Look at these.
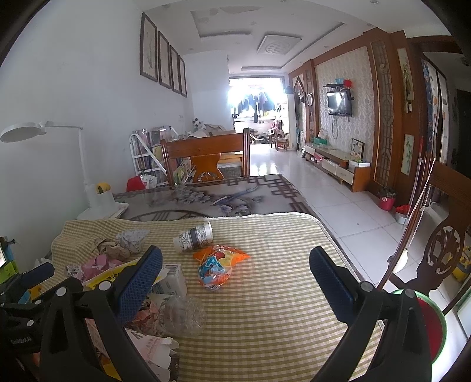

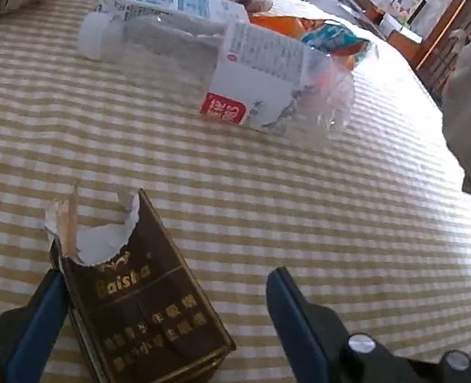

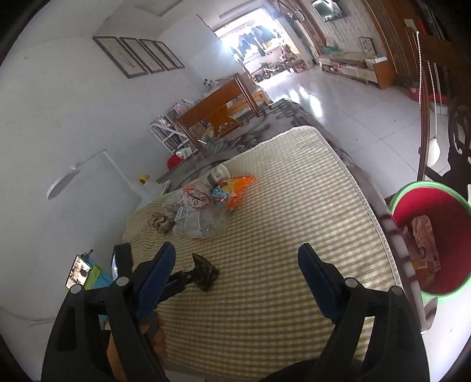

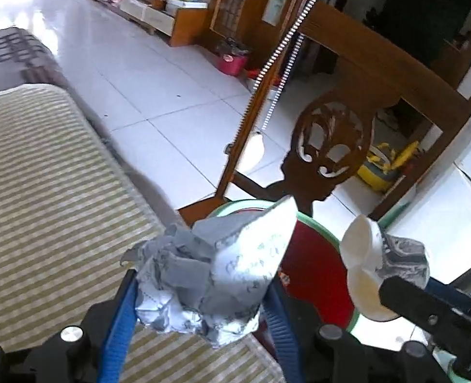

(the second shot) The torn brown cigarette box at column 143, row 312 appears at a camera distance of 0.4 feet.
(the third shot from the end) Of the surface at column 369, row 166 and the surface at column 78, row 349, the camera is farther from the surface at column 369, row 166.
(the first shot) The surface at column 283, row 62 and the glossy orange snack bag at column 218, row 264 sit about 16.3 feet from each other.
